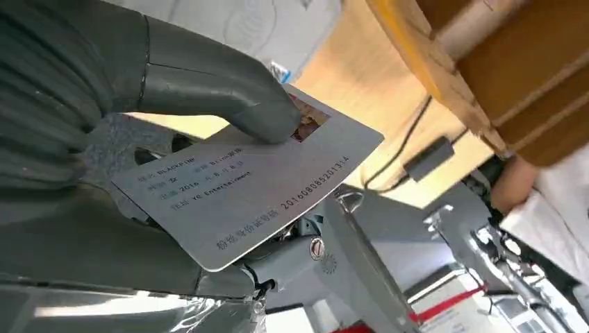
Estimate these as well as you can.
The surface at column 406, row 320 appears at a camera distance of 1.271 m.
